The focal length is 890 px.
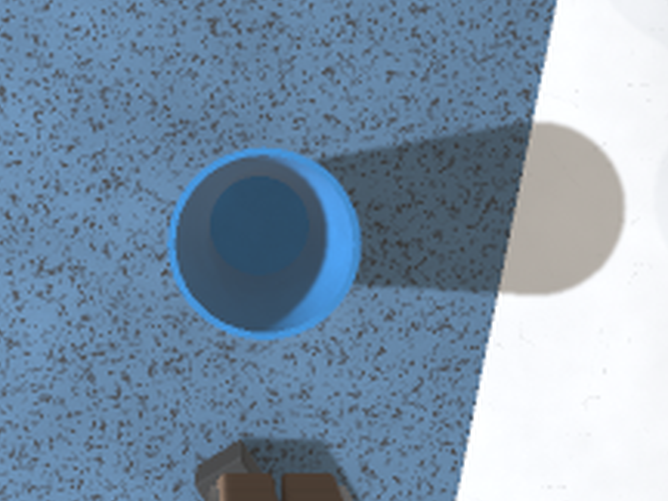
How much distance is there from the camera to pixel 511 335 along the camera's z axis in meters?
0.462

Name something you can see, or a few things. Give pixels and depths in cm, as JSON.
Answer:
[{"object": "cup", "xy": [264, 242], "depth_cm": 43.9}]

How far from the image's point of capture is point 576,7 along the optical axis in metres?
0.445

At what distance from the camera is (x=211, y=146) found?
435mm

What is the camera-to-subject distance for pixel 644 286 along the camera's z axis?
466 millimetres

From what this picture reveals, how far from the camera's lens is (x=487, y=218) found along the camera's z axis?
0.454m

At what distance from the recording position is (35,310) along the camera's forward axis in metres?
0.435

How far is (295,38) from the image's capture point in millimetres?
433
